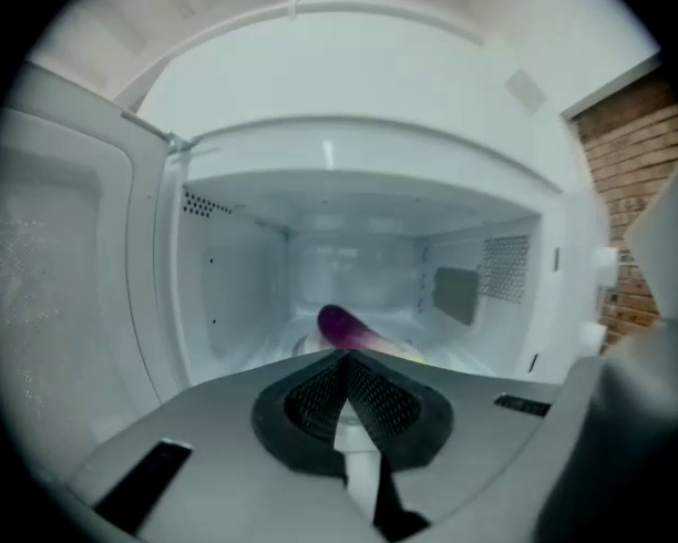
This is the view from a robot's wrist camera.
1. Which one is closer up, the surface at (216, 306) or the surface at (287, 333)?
The surface at (216, 306).
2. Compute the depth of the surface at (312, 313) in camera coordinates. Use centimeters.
35.2 cm.
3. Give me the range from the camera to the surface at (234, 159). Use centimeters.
7.9 cm.
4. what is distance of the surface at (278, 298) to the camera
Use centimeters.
29.8 cm.
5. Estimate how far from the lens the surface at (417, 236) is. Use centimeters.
31.2 cm.
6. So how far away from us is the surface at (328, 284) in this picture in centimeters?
34.9 cm.
